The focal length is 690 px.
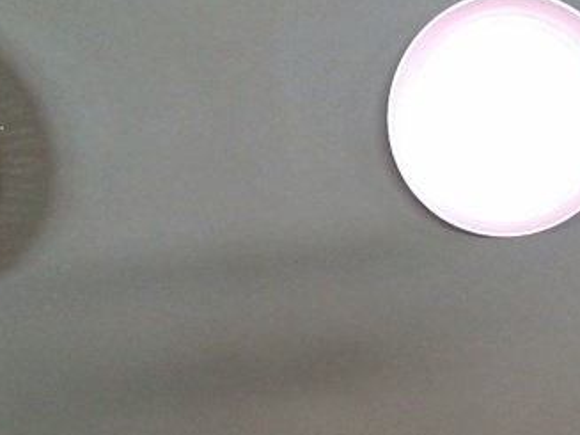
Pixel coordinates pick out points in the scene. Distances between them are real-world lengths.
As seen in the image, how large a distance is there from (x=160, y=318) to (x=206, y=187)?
0.431ft

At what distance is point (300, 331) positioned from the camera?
631 millimetres

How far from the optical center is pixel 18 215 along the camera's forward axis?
2.221 ft

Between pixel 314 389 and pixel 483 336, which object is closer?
pixel 483 336

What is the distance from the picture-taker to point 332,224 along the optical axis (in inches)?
24.17

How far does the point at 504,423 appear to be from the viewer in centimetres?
59.9

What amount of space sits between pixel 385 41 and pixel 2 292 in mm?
424

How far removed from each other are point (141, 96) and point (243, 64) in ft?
0.316

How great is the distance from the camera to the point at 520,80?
1.831ft

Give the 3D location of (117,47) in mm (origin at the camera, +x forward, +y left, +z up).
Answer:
(638, 145, 145)

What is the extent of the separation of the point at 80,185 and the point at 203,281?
13.9cm

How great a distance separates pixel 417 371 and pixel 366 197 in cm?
16.5

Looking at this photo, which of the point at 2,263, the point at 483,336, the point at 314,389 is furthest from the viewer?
the point at 2,263

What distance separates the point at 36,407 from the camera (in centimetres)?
69.8

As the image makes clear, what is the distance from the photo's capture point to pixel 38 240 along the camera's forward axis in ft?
2.217

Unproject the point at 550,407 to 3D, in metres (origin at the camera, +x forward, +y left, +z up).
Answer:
(0.587, -0.237, -0.173)

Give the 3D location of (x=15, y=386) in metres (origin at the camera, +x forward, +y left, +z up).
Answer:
(0.699, 0.263, -0.165)

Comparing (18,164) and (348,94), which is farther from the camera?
(18,164)

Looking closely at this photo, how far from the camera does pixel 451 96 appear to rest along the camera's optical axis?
1.873ft

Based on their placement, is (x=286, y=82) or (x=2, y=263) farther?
(x=2, y=263)

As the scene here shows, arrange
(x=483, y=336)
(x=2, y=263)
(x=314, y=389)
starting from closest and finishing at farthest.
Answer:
1. (x=483, y=336)
2. (x=314, y=389)
3. (x=2, y=263)

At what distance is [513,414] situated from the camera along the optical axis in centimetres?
59.6

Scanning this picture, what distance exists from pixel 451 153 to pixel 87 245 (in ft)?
1.121
